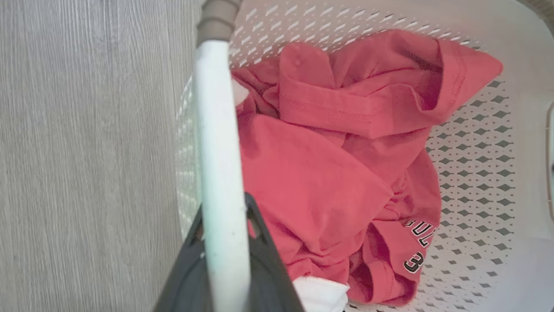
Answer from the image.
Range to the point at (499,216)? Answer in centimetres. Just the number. 27.8
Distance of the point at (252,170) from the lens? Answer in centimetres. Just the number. 19.1
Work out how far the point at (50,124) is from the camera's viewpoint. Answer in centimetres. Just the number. 34.1
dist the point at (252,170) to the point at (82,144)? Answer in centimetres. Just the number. 29.9
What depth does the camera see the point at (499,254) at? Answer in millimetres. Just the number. 264
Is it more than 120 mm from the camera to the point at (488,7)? yes
